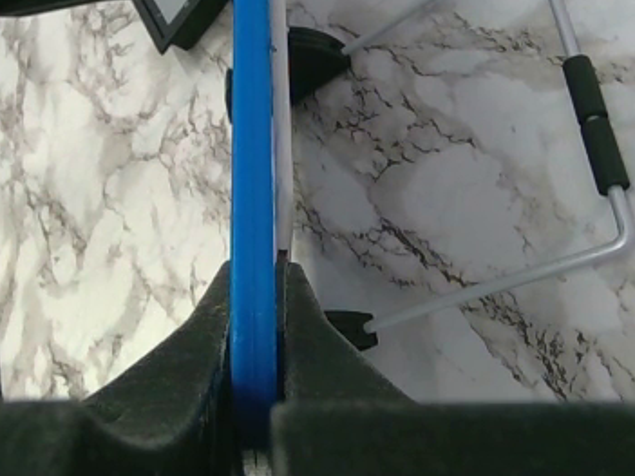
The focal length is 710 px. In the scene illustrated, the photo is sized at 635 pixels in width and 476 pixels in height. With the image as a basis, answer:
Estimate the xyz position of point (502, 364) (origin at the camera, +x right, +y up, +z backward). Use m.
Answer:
(0.066, -0.045, -0.259)

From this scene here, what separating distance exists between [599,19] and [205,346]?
232 mm

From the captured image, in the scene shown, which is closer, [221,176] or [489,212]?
[489,212]

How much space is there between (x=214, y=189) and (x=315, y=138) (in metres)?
0.075

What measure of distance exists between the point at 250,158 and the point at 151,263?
0.331 meters

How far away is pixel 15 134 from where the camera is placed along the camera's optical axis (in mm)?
606

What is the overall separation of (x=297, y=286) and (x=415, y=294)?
0.553 feet

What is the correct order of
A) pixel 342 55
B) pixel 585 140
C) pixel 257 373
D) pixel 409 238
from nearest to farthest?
1. pixel 257 373
2. pixel 585 140
3. pixel 409 238
4. pixel 342 55

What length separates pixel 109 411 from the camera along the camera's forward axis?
0.076 metres

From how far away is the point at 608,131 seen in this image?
0.247 metres

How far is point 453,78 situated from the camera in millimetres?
307

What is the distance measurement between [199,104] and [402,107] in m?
0.157

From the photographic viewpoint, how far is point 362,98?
1.114 feet

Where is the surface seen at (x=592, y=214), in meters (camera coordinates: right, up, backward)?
(0.096, 0.008, -0.252)

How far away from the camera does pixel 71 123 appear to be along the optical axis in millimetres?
539

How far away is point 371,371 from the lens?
0.295ft

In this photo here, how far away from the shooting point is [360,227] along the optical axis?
0.319 meters

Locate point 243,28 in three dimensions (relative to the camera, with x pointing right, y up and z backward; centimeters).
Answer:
(-1.2, 3.3, -11.0)

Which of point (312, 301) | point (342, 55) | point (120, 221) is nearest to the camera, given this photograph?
point (312, 301)

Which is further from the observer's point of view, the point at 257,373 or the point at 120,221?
the point at 120,221

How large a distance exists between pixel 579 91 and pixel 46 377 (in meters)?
0.369

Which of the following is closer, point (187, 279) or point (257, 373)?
point (257, 373)

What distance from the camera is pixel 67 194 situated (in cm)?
51.1
